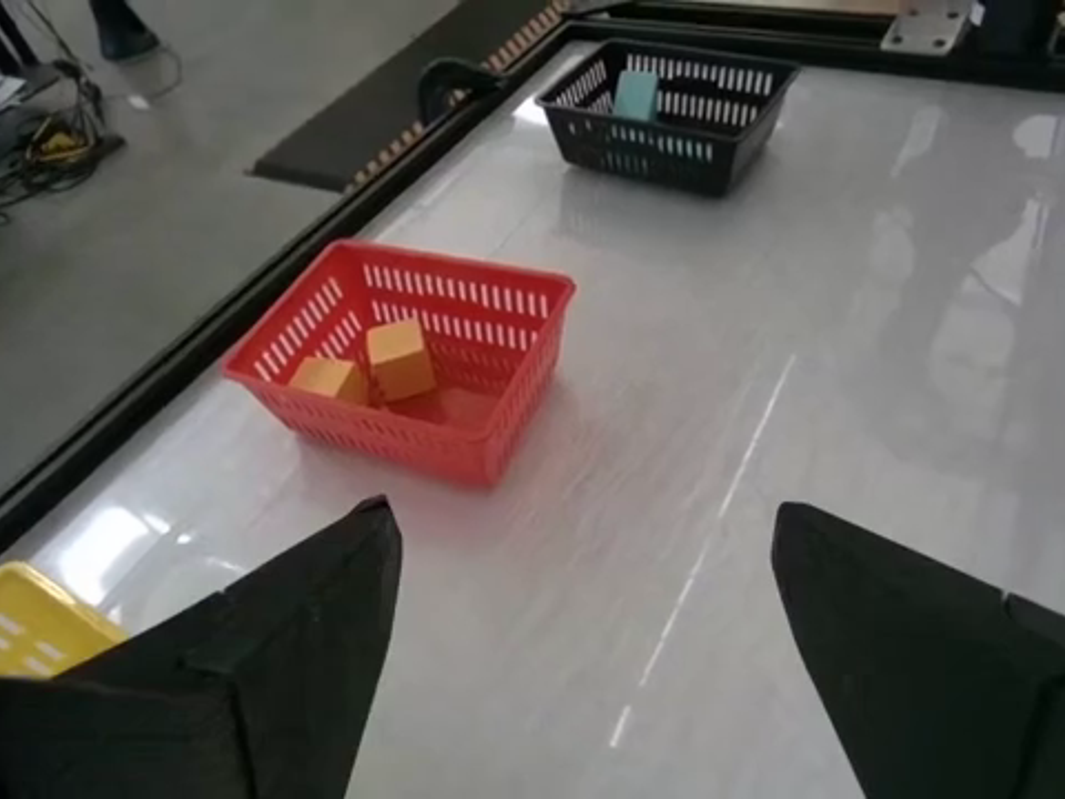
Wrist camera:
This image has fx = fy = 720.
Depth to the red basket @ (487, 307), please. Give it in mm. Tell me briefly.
In camera coordinates, the red basket @ (487, 307) has a depth of 389 millimeters.
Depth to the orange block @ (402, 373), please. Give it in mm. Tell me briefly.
In camera coordinates, the orange block @ (402, 373) has a depth of 389 millimeters.
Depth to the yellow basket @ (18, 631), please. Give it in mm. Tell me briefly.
In camera coordinates, the yellow basket @ (18, 631) has a depth of 294 millimeters.
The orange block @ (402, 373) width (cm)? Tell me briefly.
The orange block @ (402, 373) has a width of 3.1 centimeters.
